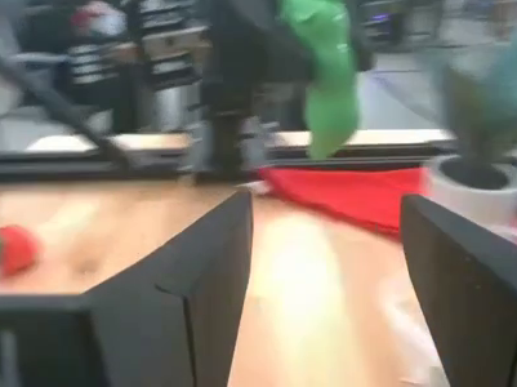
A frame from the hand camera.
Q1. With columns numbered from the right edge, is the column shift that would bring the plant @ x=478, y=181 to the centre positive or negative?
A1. positive

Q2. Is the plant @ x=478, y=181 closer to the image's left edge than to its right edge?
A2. no

